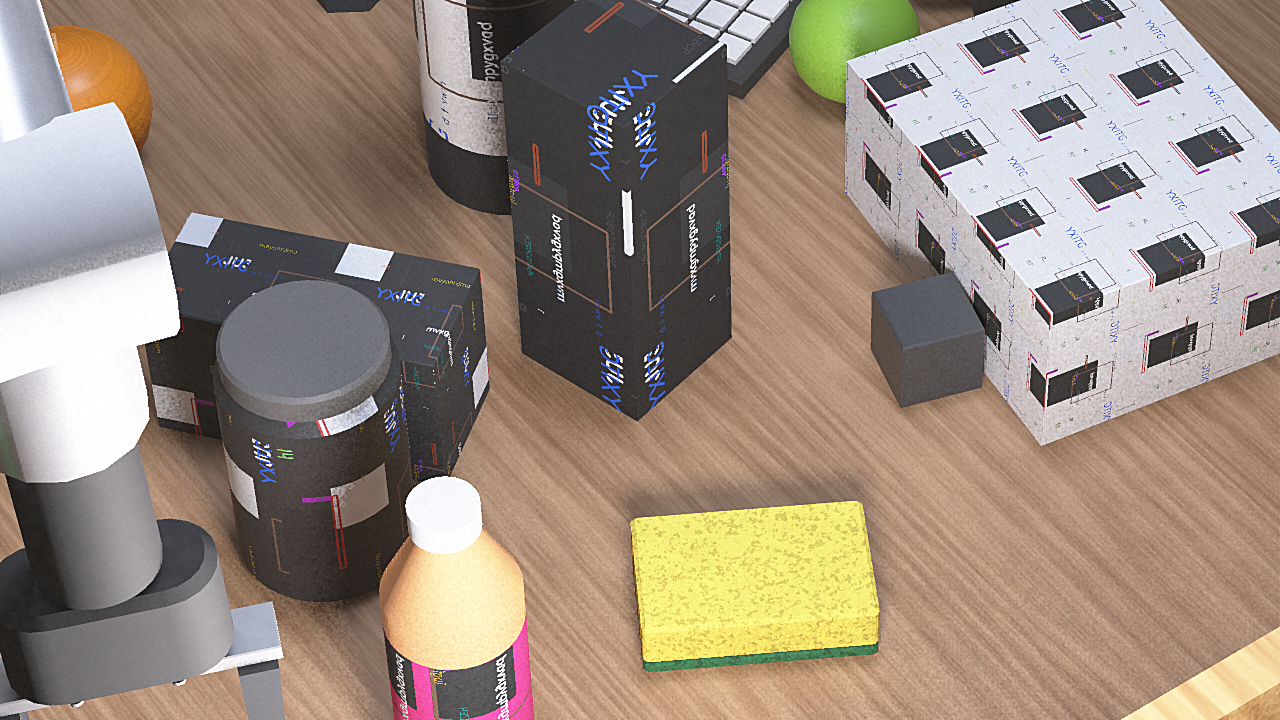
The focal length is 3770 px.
Input: Along the viewing direction, how far away is the box at column 620, row 198?
Output: 1.67 m.
Input: Depth reading at the bottle at column 454, row 614?
Output: 1.52 m.
Input: Less than 0.8 m from the camera: is that where the cube at column 927, row 339 is?
Output: No.
